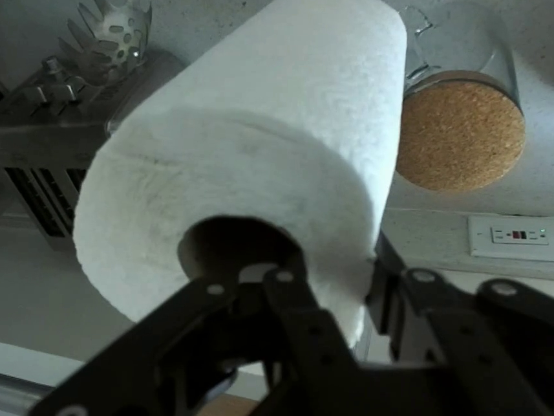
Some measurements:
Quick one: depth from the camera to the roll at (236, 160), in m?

0.135m.

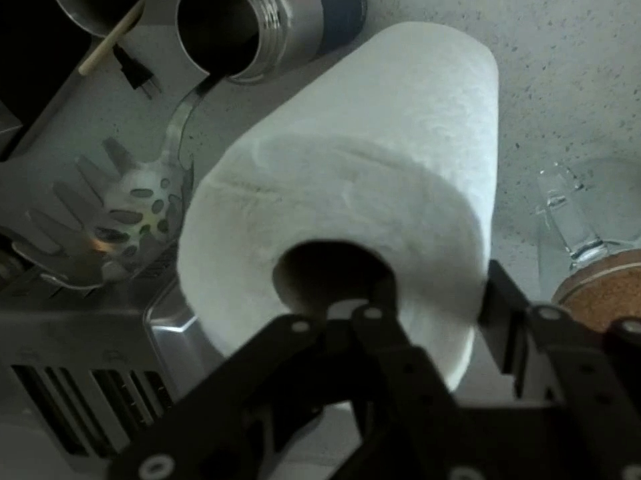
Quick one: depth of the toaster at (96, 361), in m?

0.480m.

